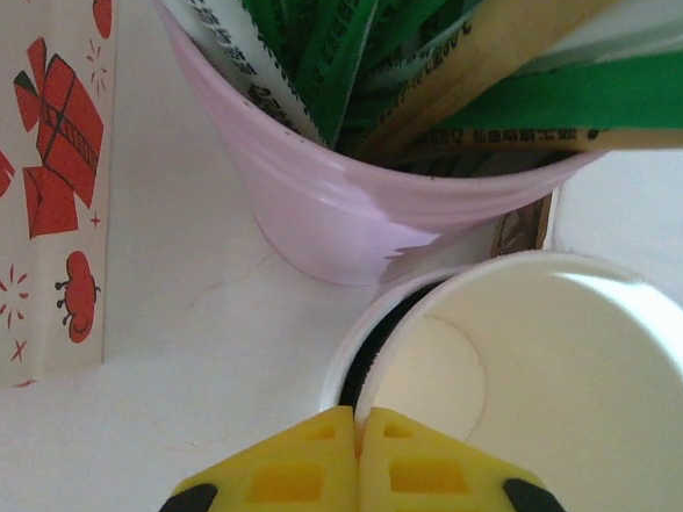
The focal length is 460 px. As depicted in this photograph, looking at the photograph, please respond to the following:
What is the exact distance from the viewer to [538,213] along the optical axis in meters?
0.185

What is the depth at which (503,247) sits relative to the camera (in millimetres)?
209

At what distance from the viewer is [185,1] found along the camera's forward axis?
0.066 m

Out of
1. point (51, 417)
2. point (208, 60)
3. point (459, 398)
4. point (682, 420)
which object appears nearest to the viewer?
point (208, 60)

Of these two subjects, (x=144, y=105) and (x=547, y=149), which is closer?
(x=547, y=149)

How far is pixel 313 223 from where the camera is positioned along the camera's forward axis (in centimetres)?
11.5

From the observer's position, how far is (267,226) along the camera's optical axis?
187 millimetres

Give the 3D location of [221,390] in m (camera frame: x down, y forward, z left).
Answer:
(0.064, 0.215, 0.057)

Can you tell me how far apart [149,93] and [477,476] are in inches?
9.33

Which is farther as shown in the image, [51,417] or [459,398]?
[51,417]

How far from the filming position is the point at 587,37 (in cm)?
6.7

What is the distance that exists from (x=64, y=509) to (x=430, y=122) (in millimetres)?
227

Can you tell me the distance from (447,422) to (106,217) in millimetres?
181

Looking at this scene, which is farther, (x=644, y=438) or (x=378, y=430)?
(x=644, y=438)

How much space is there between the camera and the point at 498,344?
0.158 meters

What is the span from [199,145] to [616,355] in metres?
0.202

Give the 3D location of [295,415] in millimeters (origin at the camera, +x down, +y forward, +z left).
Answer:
(75, 216, 22)

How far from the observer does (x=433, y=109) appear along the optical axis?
0.298ft

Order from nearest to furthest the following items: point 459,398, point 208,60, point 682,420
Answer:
point 208,60, point 682,420, point 459,398

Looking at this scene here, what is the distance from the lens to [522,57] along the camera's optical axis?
6.7 cm

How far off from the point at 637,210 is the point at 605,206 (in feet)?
0.054

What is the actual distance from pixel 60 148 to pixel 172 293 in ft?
0.256

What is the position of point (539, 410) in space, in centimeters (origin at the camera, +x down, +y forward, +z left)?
(5.0, 14.6, -6.5)
